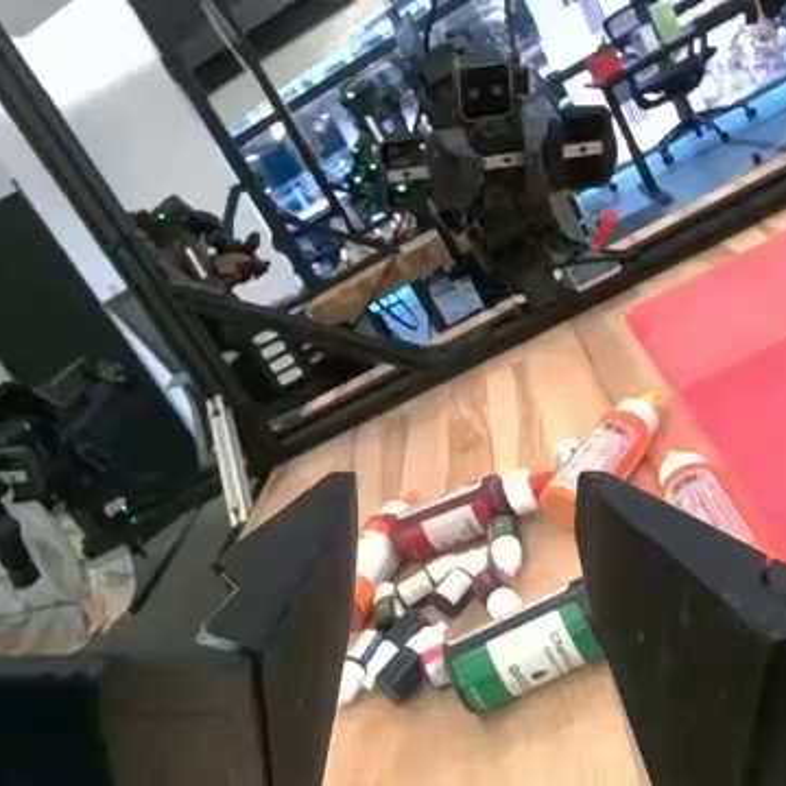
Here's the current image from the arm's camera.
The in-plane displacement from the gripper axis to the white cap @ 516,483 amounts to 5.3 cm to the right and 15.5 cm down.
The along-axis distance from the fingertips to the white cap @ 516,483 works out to 30.2 cm.
